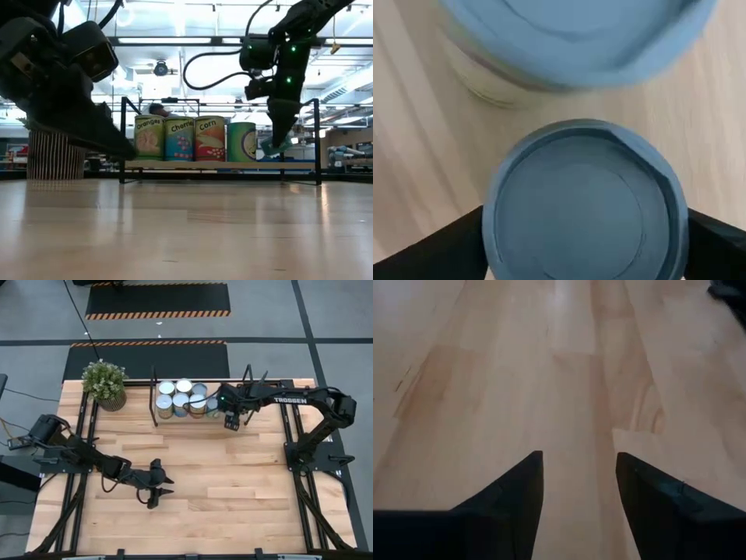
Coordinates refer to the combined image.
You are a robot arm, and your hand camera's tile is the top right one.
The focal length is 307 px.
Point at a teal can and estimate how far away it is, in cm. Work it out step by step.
Position in the image: (586, 224)
Endpoints: (482, 225), (687, 225)
Apparent span = 687 − 482 = 205 px
True span ≈ 6.1 cm
Depth = focal length × true span ÷ apparent span = 307 × 6.1 ÷ 205 = 9.1 cm
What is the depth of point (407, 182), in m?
0.176
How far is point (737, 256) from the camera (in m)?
0.072
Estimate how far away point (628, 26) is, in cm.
6.5
